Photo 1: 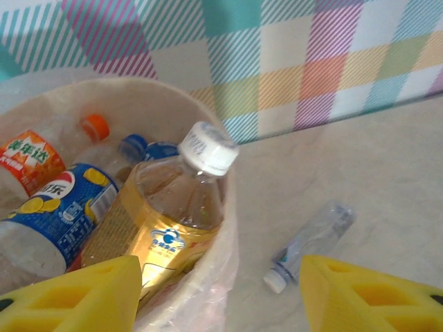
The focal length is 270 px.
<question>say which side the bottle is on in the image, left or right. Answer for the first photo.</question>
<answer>right</answer>
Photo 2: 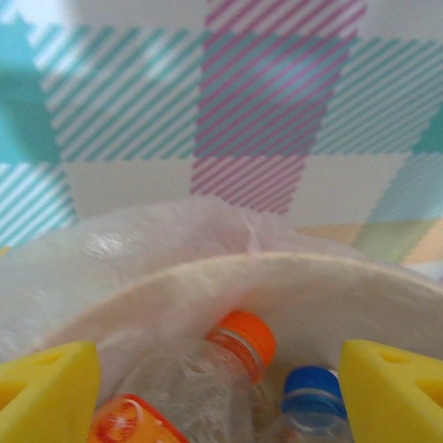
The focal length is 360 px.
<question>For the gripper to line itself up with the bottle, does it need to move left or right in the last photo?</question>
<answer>right</answer>
